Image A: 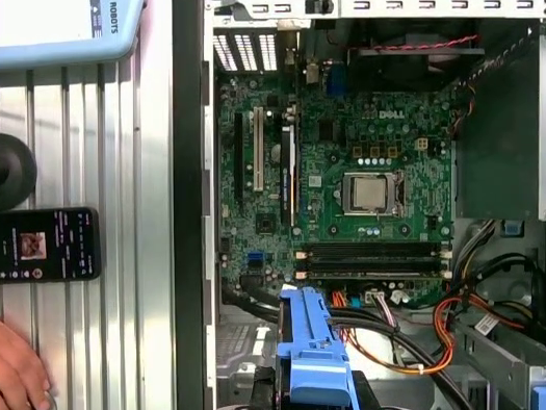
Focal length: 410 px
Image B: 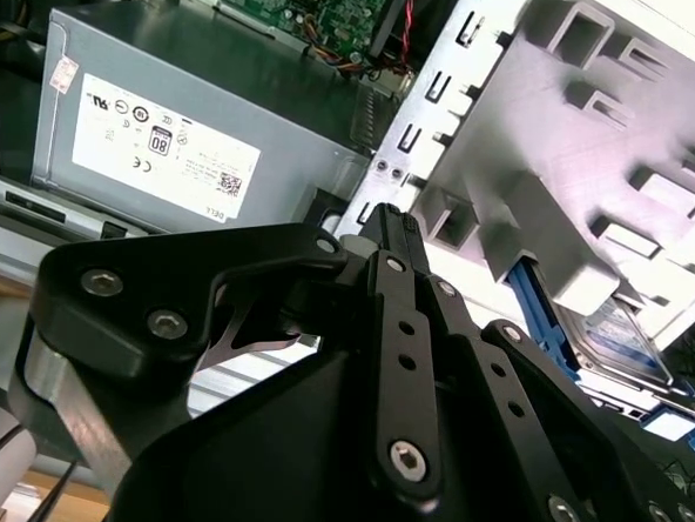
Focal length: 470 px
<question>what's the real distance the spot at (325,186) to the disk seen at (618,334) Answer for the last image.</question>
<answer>The distance is about 24.2 centimetres.</answer>
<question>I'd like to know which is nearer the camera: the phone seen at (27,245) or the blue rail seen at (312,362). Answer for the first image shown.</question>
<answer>The blue rail is the nearer one.</answer>
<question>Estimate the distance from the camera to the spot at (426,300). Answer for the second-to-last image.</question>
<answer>It's roughly 42.7 centimetres from the lens.</answer>
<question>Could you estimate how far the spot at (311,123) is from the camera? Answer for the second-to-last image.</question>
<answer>About 43.5 centimetres from the camera.</answer>
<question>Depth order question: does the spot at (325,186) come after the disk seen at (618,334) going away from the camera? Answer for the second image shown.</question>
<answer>no</answer>
